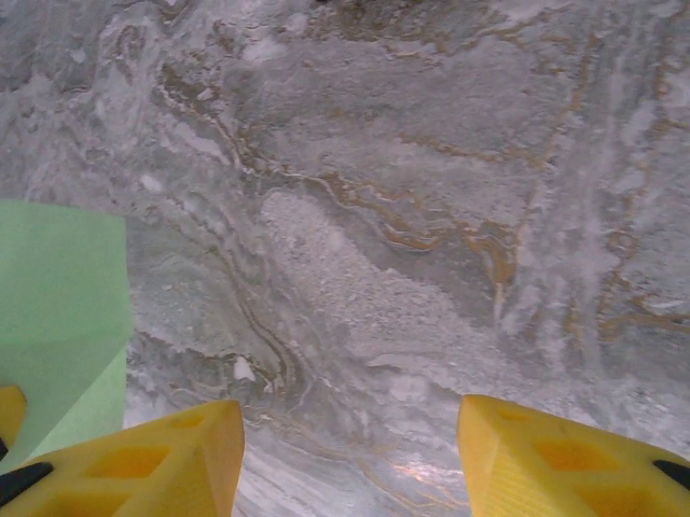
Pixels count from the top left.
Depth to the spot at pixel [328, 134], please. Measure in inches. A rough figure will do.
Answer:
10 inches.
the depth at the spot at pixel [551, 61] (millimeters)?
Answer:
178 millimeters.
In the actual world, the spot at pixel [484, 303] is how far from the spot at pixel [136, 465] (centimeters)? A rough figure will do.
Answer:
17 centimeters.
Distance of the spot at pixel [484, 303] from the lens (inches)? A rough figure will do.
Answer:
8 inches.
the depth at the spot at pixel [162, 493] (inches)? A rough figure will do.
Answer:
2 inches.
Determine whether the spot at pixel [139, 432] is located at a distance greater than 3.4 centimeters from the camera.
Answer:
Yes.
